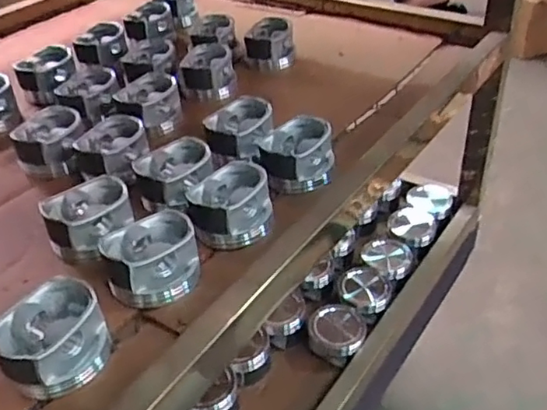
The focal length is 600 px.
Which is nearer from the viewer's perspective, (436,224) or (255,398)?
(255,398)

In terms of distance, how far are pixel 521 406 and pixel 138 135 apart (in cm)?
109.2

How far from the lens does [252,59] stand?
2.772 ft

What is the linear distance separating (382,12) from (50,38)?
1.801 ft

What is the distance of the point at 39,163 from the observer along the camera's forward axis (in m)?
0.65

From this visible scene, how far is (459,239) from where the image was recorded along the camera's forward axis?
969mm

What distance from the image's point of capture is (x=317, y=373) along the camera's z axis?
2.653 ft

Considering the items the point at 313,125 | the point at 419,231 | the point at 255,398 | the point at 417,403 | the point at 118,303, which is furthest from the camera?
the point at 417,403

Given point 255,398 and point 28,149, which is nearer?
point 28,149

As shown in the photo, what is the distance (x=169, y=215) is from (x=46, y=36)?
2.123 ft

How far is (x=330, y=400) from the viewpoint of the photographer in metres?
0.75

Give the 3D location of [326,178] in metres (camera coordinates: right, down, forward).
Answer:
(0.055, -0.027, 0.621)

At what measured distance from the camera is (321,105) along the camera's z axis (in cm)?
77.1

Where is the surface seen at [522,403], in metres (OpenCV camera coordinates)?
(0.555, 0.442, 1.311)

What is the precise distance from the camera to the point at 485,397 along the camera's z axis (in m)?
1.32

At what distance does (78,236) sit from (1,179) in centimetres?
18.4

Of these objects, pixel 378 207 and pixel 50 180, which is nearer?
pixel 50 180

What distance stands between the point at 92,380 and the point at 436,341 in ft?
3.58

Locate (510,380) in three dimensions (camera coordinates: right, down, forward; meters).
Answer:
(0.543, 0.402, 1.352)

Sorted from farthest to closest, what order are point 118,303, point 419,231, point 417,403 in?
point 417,403 → point 419,231 → point 118,303

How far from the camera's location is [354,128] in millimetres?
691

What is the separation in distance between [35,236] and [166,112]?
0.23 m

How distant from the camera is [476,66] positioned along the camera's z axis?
2.468 feet
